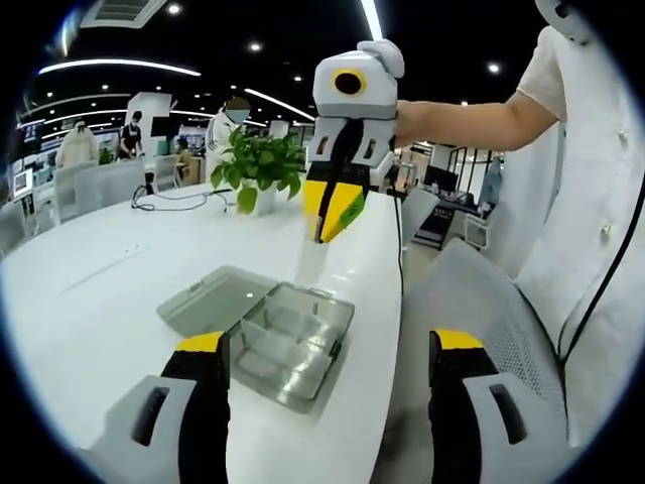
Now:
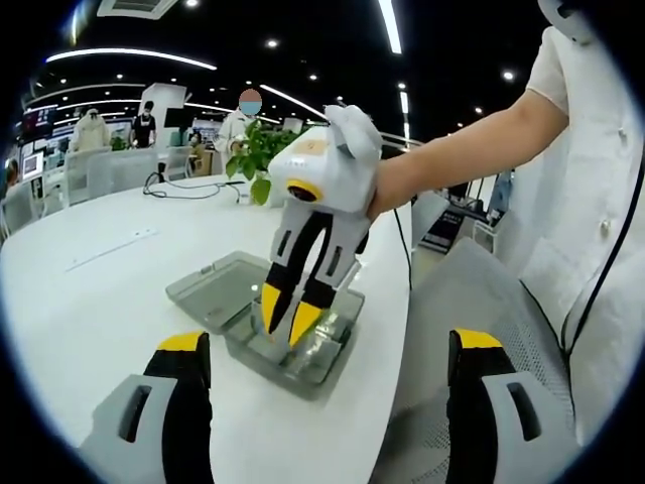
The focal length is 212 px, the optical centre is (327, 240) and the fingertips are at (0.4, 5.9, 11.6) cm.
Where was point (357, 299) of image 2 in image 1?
[347, 309]
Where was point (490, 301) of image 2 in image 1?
[483, 306]
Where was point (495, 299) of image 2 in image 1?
[489, 304]
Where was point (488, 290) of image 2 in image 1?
[481, 295]
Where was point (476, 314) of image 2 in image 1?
[469, 319]
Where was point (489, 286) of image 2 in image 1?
[482, 290]
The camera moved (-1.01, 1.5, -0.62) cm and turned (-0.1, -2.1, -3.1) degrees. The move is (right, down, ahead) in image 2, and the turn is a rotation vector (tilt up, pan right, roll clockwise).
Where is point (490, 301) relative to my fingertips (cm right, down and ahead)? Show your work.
Same point in image 1: (483, 306)
Lens distortion: too large to triangulate
Depth by eye: about 21.0 cm
Right of the camera: about 21.5 cm
Down from the camera: about 8.1 cm
Offset = (right, down, depth) - fingertips = (21.5, 8.1, 21.0) - (0.4, 5.9, 11.6) = (21.1, 2.2, 9.4) cm
Would closing now pinch that exact spot? no
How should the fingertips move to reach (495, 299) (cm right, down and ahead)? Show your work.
Same point in image 1: (489, 304)
Lens distortion: too large to triangulate
Depth by eye: about 20.4 cm
Right of the camera: about 21.9 cm
Down from the camera: about 7.7 cm
Offset = (right, down, depth) - fingertips = (21.9, 7.7, 20.4) - (0.4, 5.9, 11.6) = (21.5, 1.8, 8.8) cm
Would closing now pinch that exact spot? no
